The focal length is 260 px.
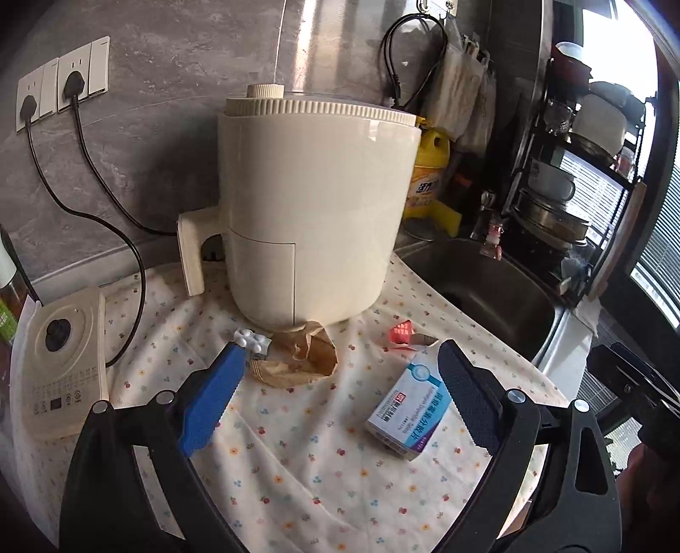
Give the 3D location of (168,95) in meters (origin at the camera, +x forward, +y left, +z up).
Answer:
(0.243, 0.240, 0.248)

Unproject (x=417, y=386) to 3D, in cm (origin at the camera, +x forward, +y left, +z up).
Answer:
(25.0, -8.2, -12.0)

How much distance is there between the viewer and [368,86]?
409 mm

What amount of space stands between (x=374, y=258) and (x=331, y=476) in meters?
0.233

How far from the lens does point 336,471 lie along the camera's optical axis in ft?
0.627

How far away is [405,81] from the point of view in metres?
0.431

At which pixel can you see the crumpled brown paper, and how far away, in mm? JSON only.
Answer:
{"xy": [298, 358], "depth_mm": 262}

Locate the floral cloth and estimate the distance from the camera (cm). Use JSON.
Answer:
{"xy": [298, 447], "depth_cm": 20.6}

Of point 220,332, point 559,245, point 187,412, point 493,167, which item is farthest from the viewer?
point 493,167

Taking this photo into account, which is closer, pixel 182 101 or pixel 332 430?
pixel 332 430

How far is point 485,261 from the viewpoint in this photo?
22.45 inches

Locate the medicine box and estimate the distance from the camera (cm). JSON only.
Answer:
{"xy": [410, 420], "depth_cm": 21.8}

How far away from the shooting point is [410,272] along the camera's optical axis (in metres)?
0.443

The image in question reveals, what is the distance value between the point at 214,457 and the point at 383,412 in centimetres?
16.9

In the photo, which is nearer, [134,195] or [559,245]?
[134,195]

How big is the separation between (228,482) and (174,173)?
40.5cm

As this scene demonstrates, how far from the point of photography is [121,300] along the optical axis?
28.0 cm

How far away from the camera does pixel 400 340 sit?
0.996 feet

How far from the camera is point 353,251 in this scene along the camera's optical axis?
0.856 feet

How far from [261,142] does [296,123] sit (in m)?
0.031
